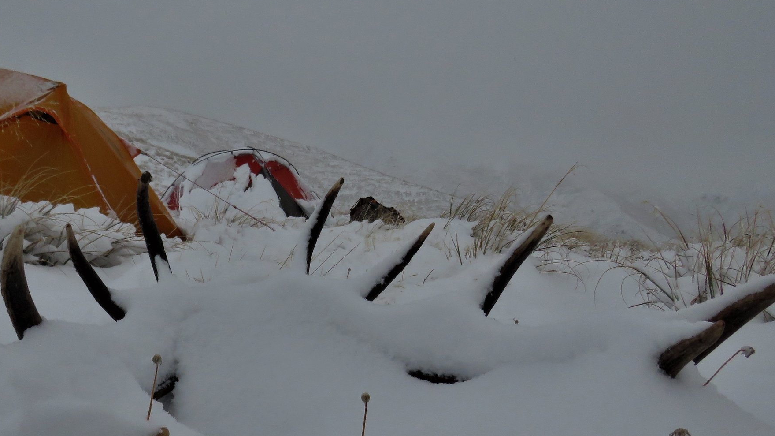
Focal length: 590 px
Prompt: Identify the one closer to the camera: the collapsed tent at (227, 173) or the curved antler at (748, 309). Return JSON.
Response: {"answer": "curved antler"}

